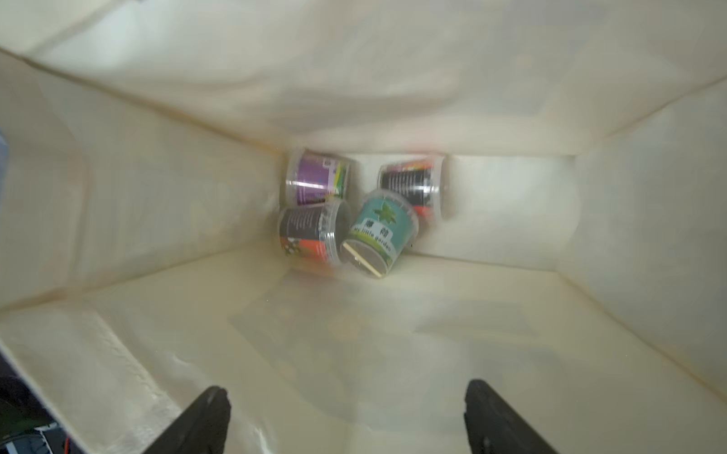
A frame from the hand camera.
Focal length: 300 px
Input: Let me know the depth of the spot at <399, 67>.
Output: 0.176 meters
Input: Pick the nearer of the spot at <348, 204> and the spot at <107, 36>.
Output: the spot at <107, 36>
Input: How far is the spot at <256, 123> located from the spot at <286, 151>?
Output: 0.101 meters
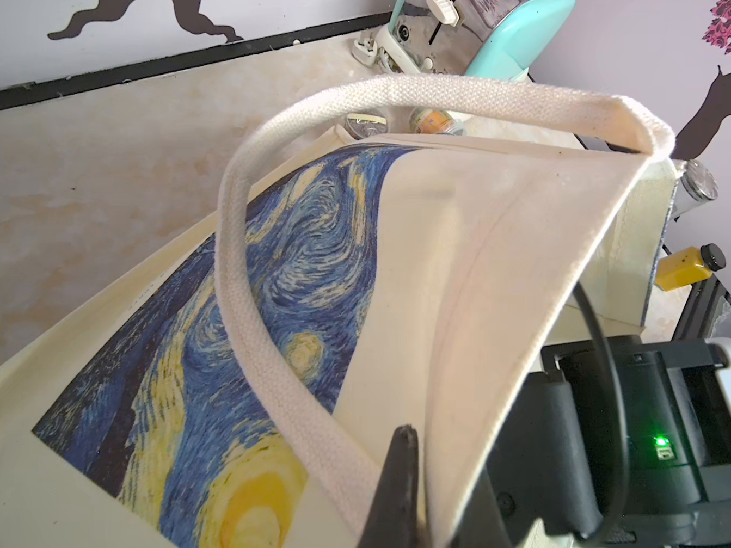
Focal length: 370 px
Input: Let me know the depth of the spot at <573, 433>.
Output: 0.125 meters
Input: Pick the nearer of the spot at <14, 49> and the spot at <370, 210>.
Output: the spot at <370, 210>
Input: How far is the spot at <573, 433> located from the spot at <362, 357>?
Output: 0.083 meters
